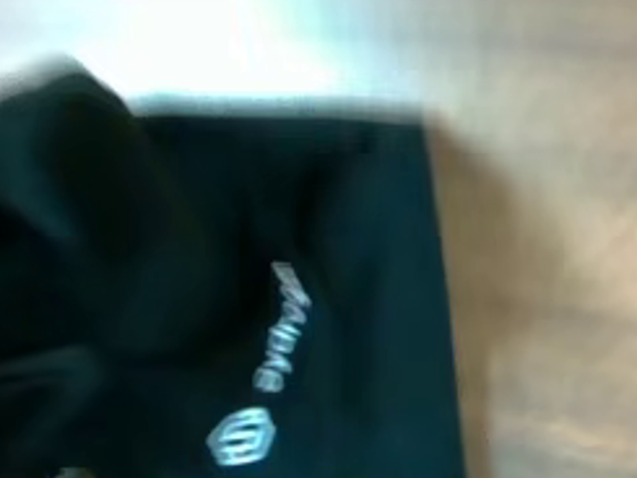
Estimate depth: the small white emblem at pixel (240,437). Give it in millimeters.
Looks like 351 millimeters.
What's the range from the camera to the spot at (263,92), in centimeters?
Estimated at 38.2 centimeters.
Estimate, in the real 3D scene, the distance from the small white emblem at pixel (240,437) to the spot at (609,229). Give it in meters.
About 0.169 meters apart.
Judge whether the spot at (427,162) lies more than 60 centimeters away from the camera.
no
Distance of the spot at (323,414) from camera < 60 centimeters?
yes
